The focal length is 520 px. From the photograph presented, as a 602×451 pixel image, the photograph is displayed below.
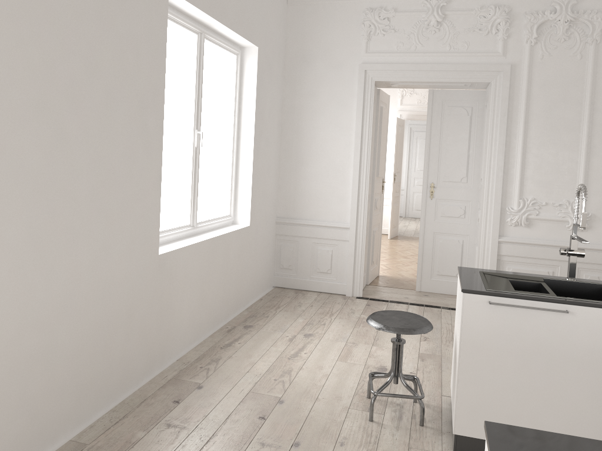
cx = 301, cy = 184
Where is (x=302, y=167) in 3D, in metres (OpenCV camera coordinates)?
(0.02, -0.19, 5.97)

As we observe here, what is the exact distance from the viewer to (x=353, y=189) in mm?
5775

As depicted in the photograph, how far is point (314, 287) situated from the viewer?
5.95m

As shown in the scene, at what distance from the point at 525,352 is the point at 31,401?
245cm

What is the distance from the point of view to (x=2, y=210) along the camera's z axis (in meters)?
2.23

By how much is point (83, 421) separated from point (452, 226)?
4.48 meters

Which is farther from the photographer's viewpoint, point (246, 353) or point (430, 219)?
point (430, 219)

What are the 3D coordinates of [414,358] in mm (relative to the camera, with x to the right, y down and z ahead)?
(890, 1374, 4086)

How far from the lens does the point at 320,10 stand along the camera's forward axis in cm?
585

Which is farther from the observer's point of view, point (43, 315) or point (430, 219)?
point (430, 219)

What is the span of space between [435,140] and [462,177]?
54cm

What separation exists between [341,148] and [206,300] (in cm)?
240

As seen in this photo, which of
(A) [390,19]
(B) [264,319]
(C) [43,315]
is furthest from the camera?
(A) [390,19]

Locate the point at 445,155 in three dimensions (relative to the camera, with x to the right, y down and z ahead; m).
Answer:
(1.69, -0.34, 6.09)

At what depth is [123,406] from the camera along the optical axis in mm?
3087

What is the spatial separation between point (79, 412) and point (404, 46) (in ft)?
14.9

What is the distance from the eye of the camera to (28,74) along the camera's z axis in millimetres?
2321

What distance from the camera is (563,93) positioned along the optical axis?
5.23 meters

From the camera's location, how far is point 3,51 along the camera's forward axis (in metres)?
2.18

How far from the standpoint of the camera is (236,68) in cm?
508

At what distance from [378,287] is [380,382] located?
2750 mm

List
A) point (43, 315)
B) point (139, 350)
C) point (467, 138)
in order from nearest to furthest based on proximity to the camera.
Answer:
point (43, 315) < point (139, 350) < point (467, 138)

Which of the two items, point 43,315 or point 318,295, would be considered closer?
point 43,315
